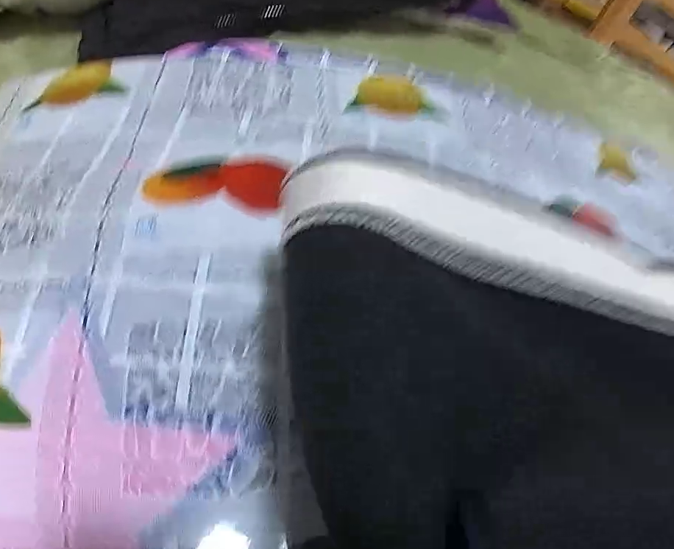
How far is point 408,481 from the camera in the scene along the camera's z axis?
11.5 cm

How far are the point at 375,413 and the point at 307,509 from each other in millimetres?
54

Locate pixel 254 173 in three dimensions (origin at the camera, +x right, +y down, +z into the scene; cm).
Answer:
(-4.8, -5.9, 25.3)

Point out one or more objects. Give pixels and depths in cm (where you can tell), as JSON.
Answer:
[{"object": "black pants", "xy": [552, 407], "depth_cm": 15.0}, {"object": "white waistband", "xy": [493, 229]}, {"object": "fruit-print cloth", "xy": [51, 287], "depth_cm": 18.6}]

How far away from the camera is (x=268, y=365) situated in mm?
184

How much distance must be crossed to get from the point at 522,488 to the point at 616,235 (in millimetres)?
257

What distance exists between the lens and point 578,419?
150mm

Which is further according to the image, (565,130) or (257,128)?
(565,130)

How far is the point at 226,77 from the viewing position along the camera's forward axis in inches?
12.59

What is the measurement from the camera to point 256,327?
19.3 cm

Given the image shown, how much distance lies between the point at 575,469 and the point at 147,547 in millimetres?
160

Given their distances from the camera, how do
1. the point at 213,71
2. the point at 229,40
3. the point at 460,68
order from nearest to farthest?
1. the point at 213,71
2. the point at 229,40
3. the point at 460,68

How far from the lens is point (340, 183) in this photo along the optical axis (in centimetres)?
17.2

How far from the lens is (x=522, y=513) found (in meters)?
0.124

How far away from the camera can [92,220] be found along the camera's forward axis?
0.214 m

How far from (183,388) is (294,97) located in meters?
0.228

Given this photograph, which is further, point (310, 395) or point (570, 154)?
point (570, 154)

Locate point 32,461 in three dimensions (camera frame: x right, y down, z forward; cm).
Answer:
(-12.3, 6.1, 13.7)
